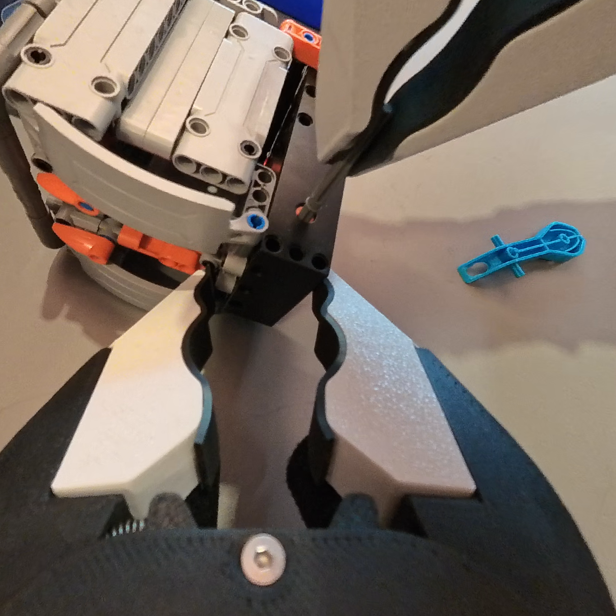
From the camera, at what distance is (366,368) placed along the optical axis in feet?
0.290

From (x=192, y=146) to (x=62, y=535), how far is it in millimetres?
94

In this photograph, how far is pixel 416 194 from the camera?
9.60 inches

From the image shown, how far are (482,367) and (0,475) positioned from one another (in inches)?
8.13

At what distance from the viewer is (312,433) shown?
79 millimetres

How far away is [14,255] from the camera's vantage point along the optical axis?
0.496 ft

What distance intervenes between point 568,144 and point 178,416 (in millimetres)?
369

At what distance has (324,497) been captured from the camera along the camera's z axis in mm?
154

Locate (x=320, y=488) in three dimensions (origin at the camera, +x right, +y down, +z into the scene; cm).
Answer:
(0.4, 7.6, 15.5)

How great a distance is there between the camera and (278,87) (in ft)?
0.395

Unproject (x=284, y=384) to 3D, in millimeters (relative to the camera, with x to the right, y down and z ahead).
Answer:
(-13, 36, 168)

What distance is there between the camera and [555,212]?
277 mm

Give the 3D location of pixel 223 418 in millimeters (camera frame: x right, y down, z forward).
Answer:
(-38, 48, 154)

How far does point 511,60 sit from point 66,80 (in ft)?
0.315

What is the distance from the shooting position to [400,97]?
8.7cm

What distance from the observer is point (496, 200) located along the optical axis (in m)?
0.264
